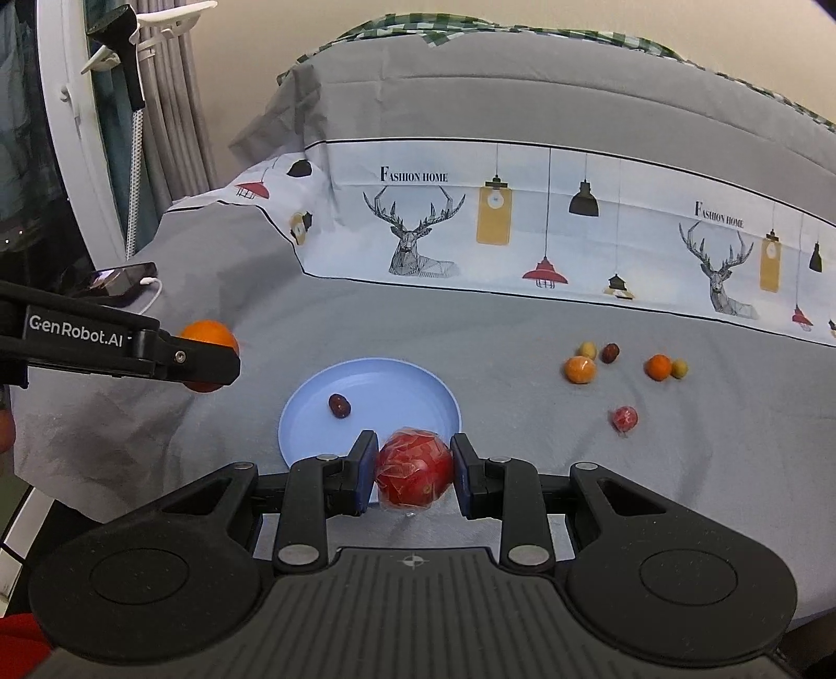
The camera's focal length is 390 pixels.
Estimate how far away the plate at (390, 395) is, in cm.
44.4
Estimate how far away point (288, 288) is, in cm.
62.6
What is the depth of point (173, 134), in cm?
78.8
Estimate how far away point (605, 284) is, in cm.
63.4
